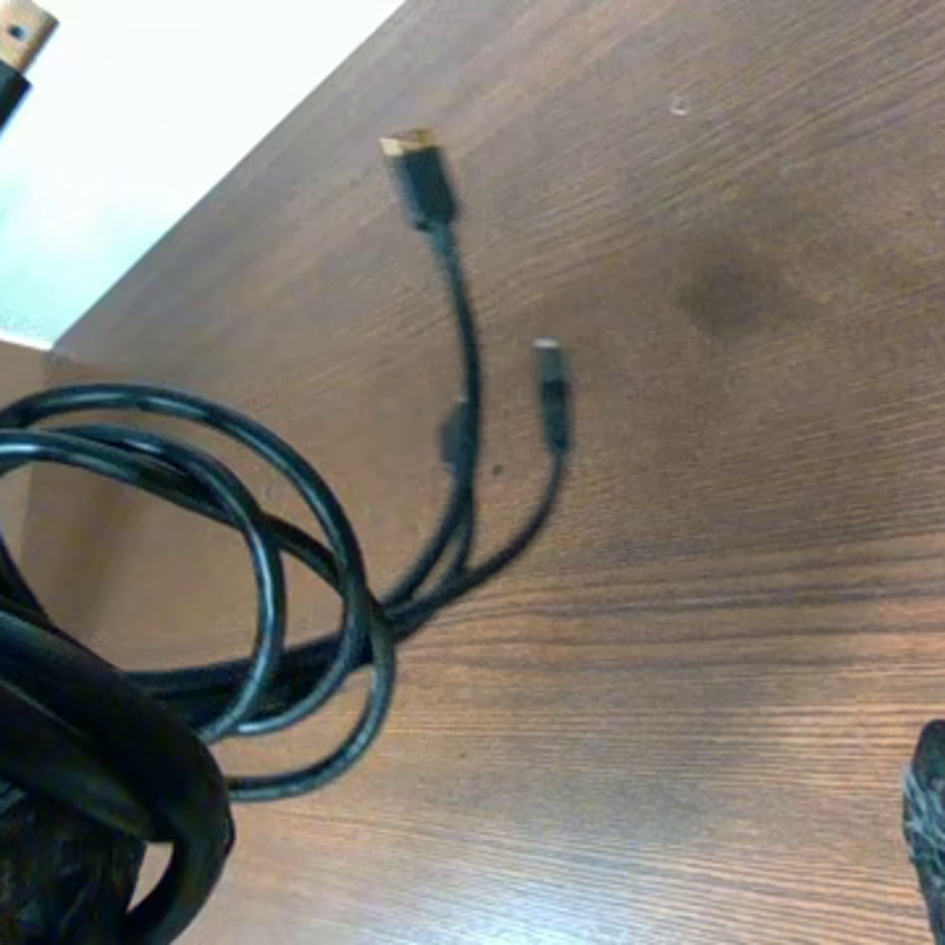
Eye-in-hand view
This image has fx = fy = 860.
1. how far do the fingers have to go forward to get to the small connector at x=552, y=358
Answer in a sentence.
Along the tool axis, the small connector at x=552, y=358 sits beyond the tool tip by 283mm.
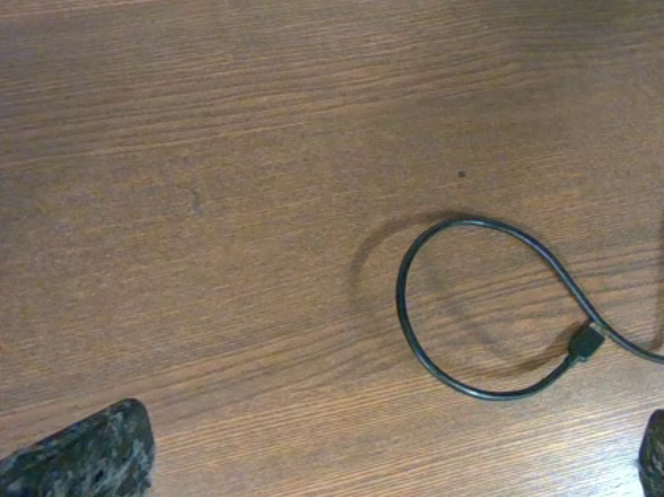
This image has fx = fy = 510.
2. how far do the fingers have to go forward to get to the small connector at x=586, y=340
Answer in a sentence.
Along the tool axis, the small connector at x=586, y=340 sits beyond the tool tip by 202mm.
